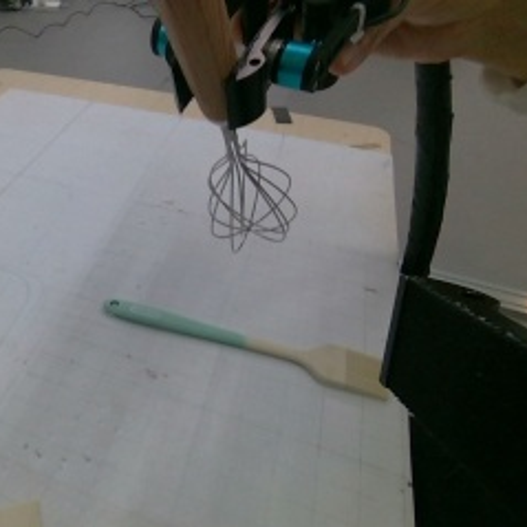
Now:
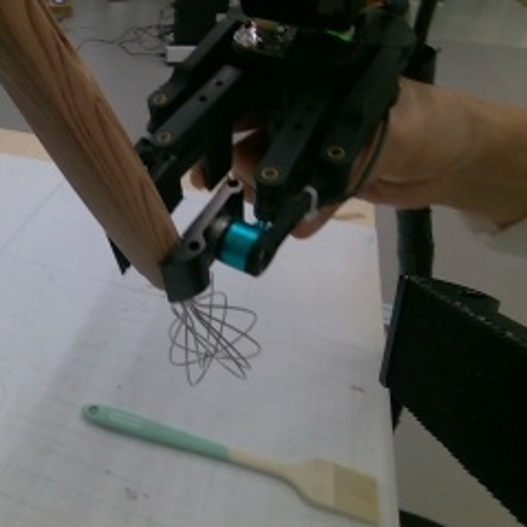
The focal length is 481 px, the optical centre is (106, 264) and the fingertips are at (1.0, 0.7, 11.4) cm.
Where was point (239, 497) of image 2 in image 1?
[254, 376]
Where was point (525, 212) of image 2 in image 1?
out of view
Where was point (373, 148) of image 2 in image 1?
out of view
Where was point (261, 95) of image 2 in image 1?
out of view
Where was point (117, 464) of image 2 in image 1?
[138, 349]
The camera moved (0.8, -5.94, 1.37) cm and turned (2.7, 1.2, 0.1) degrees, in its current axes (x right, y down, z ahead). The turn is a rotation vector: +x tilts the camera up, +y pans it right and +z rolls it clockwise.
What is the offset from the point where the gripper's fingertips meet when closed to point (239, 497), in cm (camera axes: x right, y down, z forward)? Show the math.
Same point in image 1: (254, 376)
Lens distortion: small
Corrected for the turn = (254, 376) rotated by (-2.7, -1.2, -0.1) degrees = (245, 399)
Parallax in y = 399 - 497 = -98 px
Pixels from centre = 399 - 264 = 135 px
Depth = (focal length * move down - pixels from centre * move ahead) / parallax = (481 * (-5.94) - 135 * 1.37) / (-98) = (-2857.14 - 184.95) / (-98) = -3042.09 / (-98) = 31.0 cm
Right of the camera: about 8.6 cm
Down from the camera: about 15.2 cm
Offset = (right, down, depth) - fingertips = (8.6, 15.2, 31.0) - (1.0, 0.7, 11.4) = (7.6, 14.5, 19.6) cm
Between the fingers? no
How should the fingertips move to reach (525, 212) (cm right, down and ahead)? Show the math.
Same point in image 1: out of view, so can't triangulate
Depth: about 23.7 cm
Right of the camera: about 20.9 cm
Down from the camera: about -2.6 cm
Offset = (right, down, depth) - fingertips = (20.9, -2.6, 23.7) - (1.0, 0.7, 11.4) = (19.9, -3.3, 12.3) cm
Between the fingers? no
